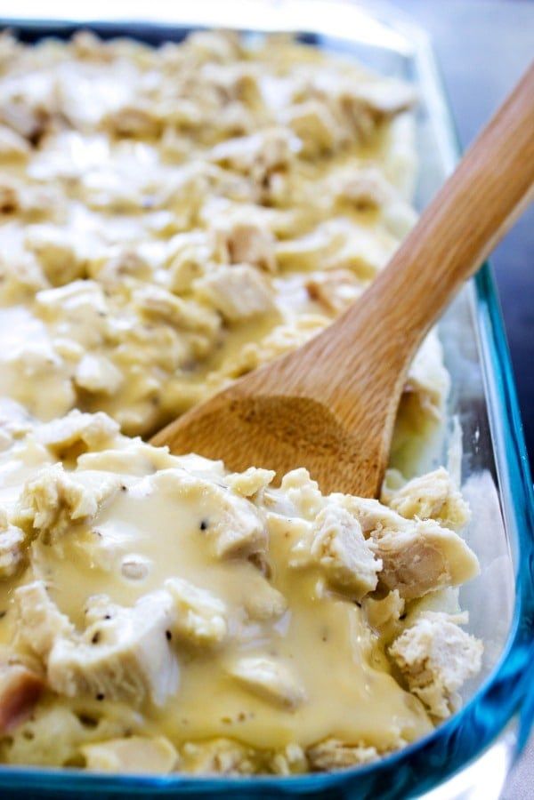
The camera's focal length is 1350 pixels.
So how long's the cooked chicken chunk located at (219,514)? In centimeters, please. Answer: 2.9 cm
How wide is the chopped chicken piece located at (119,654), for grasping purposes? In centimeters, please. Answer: 2.3 cm
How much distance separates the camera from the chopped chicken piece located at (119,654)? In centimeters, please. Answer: 26.9 cm
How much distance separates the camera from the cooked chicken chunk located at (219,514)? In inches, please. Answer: 12.0 in
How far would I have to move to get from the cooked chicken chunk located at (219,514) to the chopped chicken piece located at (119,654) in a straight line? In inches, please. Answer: 1.9 in
